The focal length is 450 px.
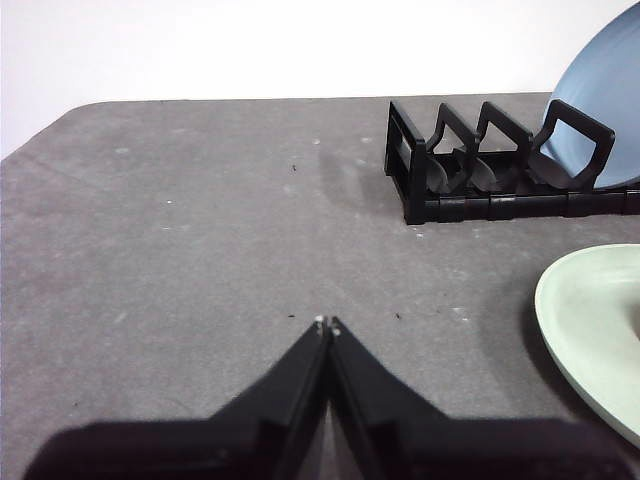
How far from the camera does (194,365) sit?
273mm

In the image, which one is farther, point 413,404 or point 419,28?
point 419,28

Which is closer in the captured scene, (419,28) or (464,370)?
(464,370)

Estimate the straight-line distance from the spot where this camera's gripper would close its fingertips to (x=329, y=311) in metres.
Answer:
0.18

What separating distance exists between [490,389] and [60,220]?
0.38 meters

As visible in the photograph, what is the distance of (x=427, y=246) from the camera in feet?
1.25

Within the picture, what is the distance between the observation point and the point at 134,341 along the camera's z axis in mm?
288

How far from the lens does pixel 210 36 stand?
2.288 feet

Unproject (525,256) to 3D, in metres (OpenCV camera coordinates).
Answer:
(0.160, 0.013, 0.369)

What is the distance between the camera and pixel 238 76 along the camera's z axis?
2.398 ft

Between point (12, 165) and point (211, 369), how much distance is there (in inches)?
16.31

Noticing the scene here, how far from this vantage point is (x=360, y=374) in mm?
94

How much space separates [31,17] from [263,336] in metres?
0.67

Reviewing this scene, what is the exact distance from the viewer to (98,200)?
0.45 m

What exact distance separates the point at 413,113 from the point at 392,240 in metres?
0.36

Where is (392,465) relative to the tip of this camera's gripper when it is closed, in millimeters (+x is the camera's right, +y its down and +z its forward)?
(8, 2, -74)

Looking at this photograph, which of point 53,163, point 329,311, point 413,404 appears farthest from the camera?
point 53,163

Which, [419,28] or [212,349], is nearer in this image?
[212,349]

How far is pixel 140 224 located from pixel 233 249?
0.10 meters

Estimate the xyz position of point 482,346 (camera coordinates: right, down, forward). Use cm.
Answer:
(9.7, 6.7, 28.7)

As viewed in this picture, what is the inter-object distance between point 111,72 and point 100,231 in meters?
0.43

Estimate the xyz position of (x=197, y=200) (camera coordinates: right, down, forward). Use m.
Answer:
(-0.128, -0.040, 0.448)

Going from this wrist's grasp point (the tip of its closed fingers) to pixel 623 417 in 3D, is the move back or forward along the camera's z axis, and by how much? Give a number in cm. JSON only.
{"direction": "forward", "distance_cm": 8.4}

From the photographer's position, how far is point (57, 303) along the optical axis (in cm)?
31.8

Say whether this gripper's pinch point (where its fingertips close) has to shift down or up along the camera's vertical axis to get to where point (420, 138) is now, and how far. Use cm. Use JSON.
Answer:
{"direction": "up", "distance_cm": 11.1}

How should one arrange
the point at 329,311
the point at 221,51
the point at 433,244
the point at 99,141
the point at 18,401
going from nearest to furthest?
the point at 18,401 → the point at 329,311 → the point at 433,244 → the point at 99,141 → the point at 221,51

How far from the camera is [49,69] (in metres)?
0.70
